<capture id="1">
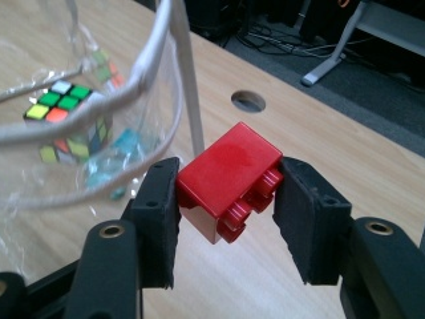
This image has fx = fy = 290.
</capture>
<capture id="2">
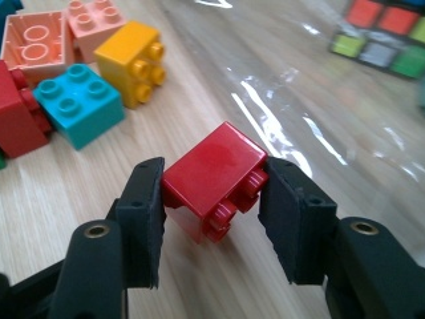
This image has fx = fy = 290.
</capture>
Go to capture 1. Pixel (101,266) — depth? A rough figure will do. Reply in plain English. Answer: The distance from the camera to pixel (101,266) is 0.06 metres.
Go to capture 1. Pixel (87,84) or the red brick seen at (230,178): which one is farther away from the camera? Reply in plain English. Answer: Of pixel (87,84) and the red brick seen at (230,178), the one sitting further away is pixel (87,84).
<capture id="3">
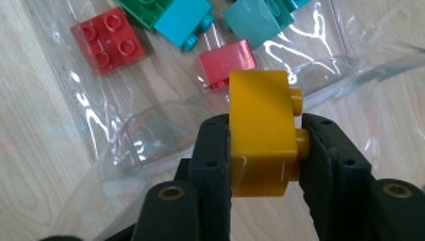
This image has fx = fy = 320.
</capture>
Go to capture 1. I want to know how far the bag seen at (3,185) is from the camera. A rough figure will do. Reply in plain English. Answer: The distance from the camera to the bag seen at (3,185) comes out to 0.26 metres.
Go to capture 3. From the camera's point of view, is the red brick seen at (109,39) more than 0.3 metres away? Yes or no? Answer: No.
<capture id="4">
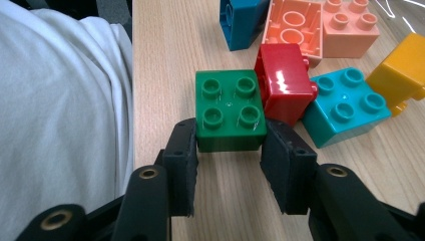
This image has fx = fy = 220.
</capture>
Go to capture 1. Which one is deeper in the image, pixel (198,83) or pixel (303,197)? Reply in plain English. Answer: Between pixel (303,197) and pixel (198,83), the object deeper in the scene is pixel (198,83).
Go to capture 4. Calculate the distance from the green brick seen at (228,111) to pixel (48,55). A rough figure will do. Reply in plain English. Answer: The distance separating the green brick seen at (228,111) and pixel (48,55) is roughly 0.13 metres.
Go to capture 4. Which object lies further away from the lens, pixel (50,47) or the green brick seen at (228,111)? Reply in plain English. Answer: Comparing the green brick seen at (228,111) and pixel (50,47), the more distant object is pixel (50,47).
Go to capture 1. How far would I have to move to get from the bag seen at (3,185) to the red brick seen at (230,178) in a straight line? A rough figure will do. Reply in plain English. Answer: Between the bag seen at (3,185) and the red brick seen at (230,178), the distance is 0.27 metres.
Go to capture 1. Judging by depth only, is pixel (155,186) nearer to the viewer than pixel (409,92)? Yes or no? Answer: Yes.
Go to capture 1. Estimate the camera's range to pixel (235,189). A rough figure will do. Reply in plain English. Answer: Pixel (235,189) appears at a camera distance of 0.09 metres.
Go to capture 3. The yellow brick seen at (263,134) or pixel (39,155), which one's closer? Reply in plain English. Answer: Of pixel (39,155) and the yellow brick seen at (263,134), the camera is closer to the yellow brick seen at (263,134).
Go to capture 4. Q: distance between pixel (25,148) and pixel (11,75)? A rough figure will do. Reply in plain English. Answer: The distance from pixel (25,148) to pixel (11,75) is 0.04 metres.
